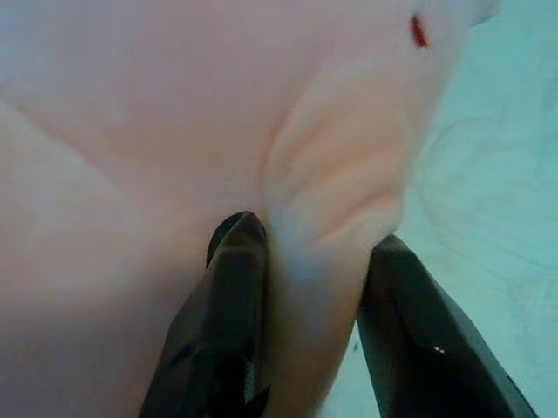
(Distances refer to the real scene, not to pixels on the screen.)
the spot at pixel (492, 248) to the spot at pixel (516, 266) dist - 16 millimeters.
the spot at pixel (367, 358) to the spot at pixel (184, 304) dist - 40 millimeters.
the spot at pixel (272, 367) to the spot at pixel (542, 363) dist - 180 millimeters.
farther from viewpoint the spot at pixel (425, 290) vs the spot at pixel (542, 363) - The spot at pixel (542, 363).
